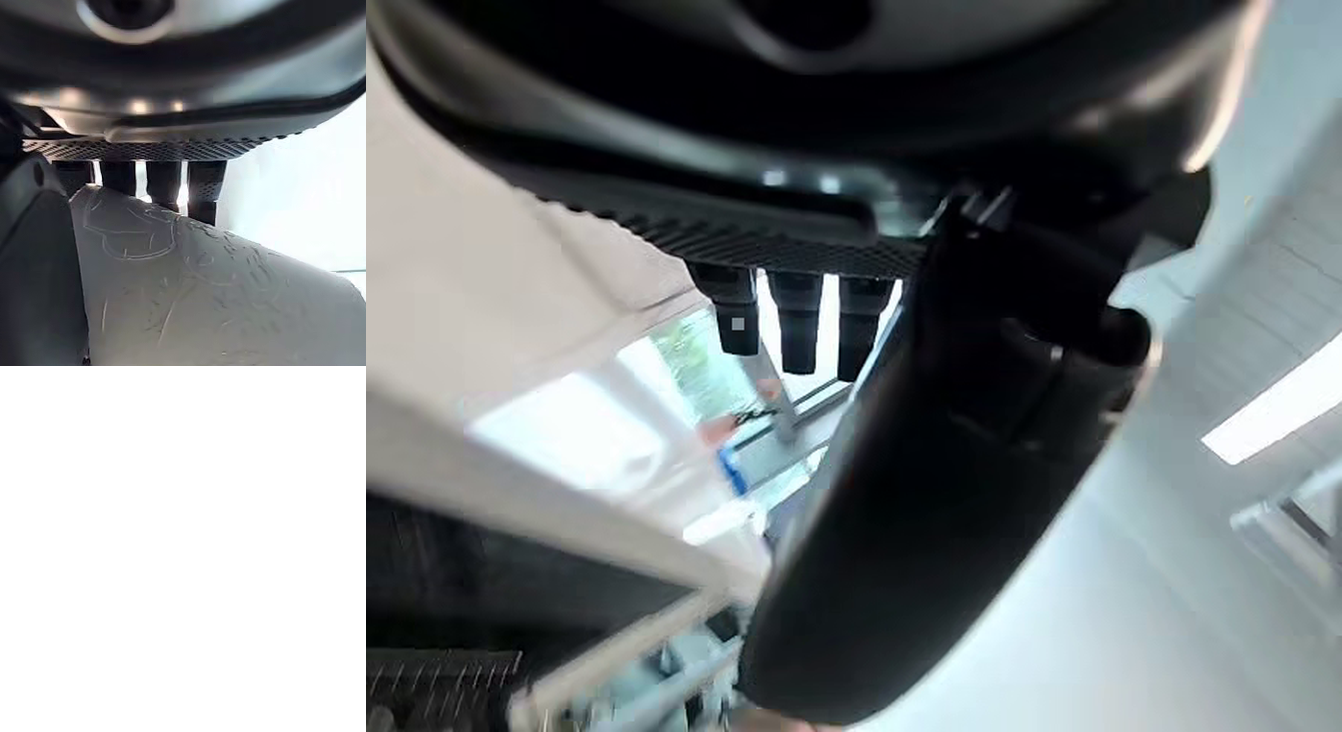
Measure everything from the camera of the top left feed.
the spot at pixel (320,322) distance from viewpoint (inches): 3.6
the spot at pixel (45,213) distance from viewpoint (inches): 2.3
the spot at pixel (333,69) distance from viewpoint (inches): 2.3
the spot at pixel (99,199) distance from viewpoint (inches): 4.2
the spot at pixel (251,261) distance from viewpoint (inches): 3.9
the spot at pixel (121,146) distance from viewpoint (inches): 2.8
